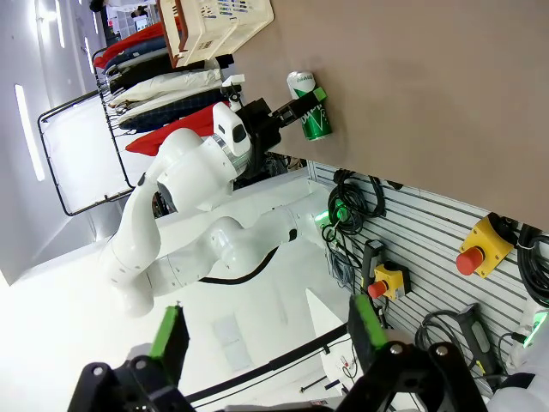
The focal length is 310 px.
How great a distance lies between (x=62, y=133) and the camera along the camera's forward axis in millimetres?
2250

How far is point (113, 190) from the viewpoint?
8.035 feet

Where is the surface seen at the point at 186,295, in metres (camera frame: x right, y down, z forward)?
(-0.553, 0.524, 1.841)

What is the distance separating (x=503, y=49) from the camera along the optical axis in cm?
21.0

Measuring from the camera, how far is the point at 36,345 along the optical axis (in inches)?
63.90

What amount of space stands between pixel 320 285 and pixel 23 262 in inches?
88.38

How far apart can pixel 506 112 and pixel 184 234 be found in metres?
1.90

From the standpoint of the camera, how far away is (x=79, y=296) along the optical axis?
168.0 centimetres

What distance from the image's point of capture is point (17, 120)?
230.0cm

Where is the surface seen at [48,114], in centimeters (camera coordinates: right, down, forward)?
(-206.8, -89.3, 218.5)

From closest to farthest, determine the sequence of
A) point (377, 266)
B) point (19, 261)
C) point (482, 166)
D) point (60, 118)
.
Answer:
point (482, 166) < point (377, 266) < point (19, 261) < point (60, 118)

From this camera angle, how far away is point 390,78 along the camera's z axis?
1.255 feet

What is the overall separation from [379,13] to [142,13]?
7.99 metres

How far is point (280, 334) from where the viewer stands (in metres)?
2.06

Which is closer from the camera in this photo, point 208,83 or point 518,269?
point 518,269

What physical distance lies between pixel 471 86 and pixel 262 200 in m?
1.84

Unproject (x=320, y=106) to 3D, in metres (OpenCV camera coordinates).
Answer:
(0.088, -0.204, 0.565)

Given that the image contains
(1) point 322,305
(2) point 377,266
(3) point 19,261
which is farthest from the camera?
(3) point 19,261

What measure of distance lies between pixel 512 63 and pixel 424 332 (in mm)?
699

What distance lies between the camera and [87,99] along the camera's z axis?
2.28 m

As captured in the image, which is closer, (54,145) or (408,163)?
(408,163)

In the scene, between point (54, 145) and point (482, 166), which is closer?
point (482, 166)

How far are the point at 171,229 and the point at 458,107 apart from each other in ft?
6.04
